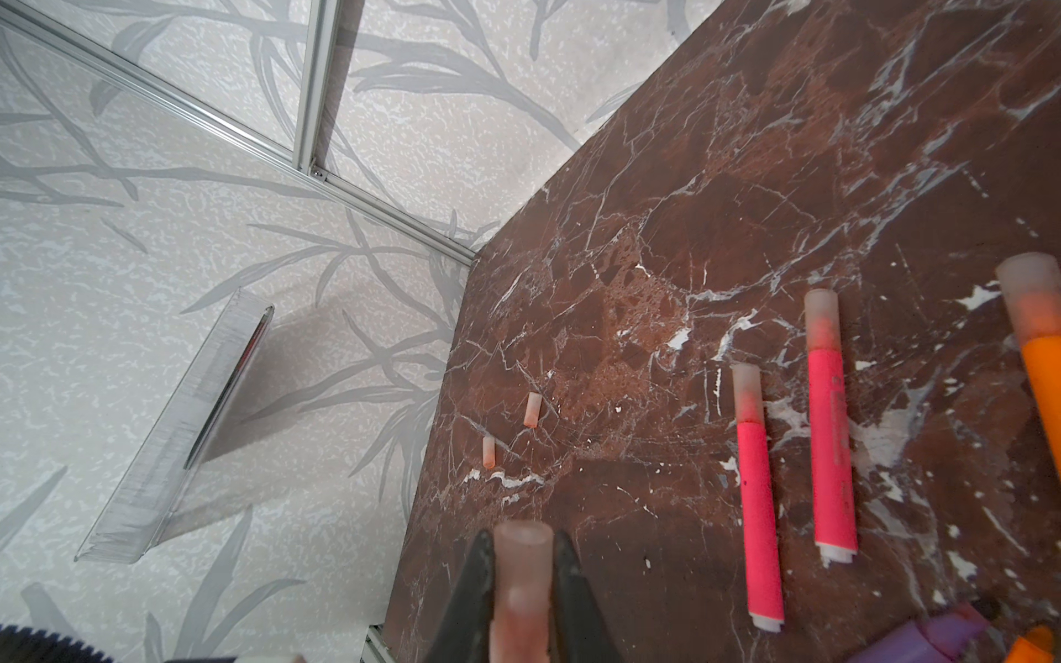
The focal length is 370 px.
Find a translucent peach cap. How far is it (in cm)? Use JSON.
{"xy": [746, 374], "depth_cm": 23.8}
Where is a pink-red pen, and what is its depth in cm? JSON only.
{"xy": [757, 495], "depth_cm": 20.8}
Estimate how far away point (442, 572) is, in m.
0.500
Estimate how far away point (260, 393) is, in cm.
65.1
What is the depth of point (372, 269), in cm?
81.5
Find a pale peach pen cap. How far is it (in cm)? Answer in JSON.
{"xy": [819, 300], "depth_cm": 21.7}
